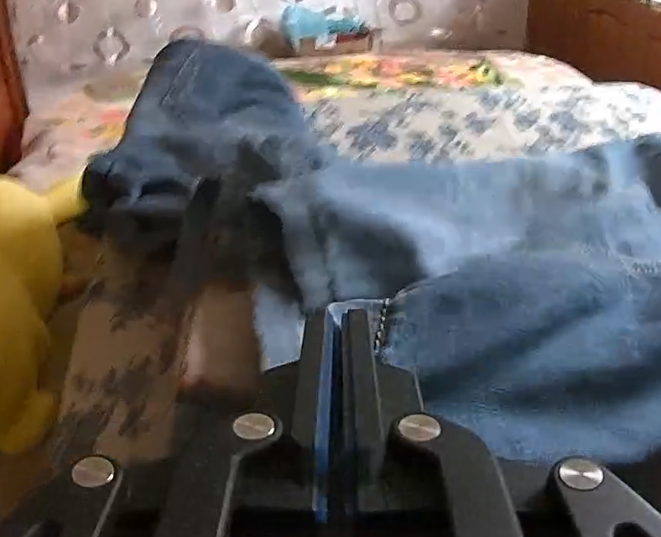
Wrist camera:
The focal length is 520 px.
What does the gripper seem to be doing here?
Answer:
It seems to be handling blue denim clothing, perhaps to fold or move it.
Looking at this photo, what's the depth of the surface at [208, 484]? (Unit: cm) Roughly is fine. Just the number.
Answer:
7
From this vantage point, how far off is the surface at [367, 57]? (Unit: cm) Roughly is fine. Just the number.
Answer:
141
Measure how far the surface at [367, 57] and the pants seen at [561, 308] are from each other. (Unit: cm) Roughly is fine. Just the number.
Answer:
138
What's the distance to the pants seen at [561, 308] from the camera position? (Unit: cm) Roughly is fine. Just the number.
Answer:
18
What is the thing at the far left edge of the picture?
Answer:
It is a yellow object that looks like a soft plush toy.
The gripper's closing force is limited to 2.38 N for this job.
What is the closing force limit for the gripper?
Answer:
2.38 N
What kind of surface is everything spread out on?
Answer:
A bed with a floral cover
